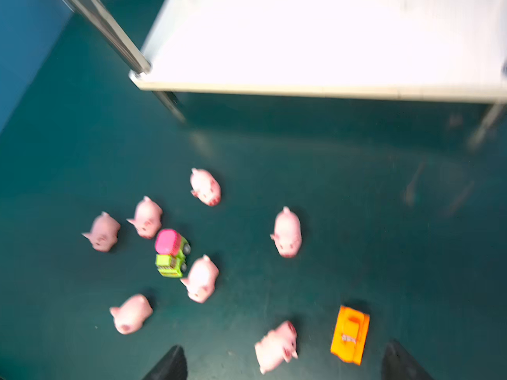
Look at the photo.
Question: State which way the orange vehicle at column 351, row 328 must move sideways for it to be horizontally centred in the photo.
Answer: left

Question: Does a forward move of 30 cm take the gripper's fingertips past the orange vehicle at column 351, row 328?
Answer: Yes

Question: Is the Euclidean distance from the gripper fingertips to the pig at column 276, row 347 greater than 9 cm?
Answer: Yes

